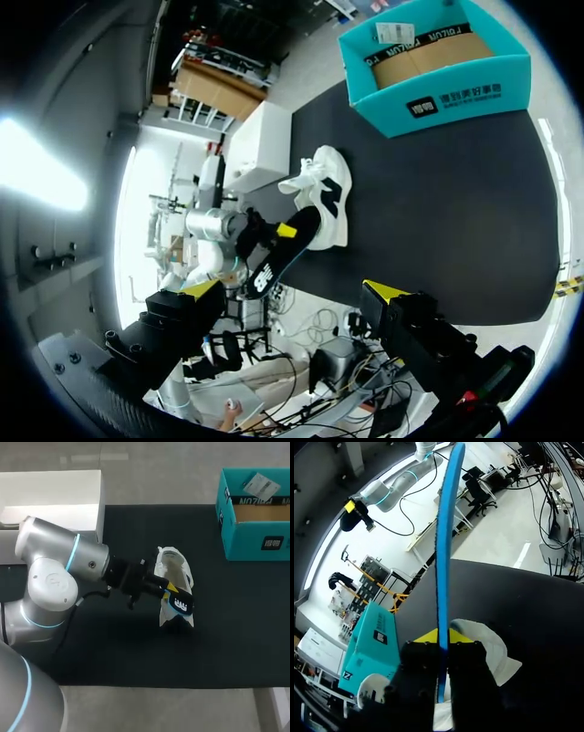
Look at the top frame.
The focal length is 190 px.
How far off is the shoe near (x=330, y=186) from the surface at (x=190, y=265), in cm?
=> 389.1
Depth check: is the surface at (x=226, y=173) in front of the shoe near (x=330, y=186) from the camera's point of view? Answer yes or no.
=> No
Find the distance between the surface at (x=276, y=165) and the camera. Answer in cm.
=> 69.3
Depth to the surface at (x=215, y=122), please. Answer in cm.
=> 490.2
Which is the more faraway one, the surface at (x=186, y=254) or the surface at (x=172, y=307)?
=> surface at (x=186, y=254)
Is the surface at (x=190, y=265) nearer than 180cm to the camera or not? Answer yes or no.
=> No
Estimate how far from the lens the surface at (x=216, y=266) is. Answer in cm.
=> 53.3
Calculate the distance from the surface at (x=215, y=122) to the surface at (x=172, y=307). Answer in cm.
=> 599.8
